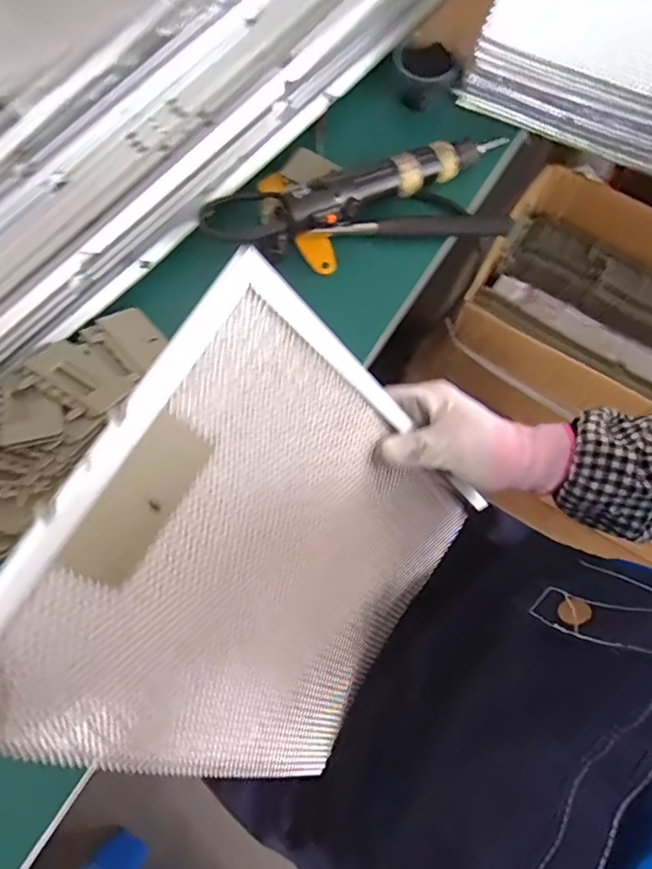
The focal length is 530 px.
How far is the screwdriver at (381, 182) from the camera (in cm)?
51.2
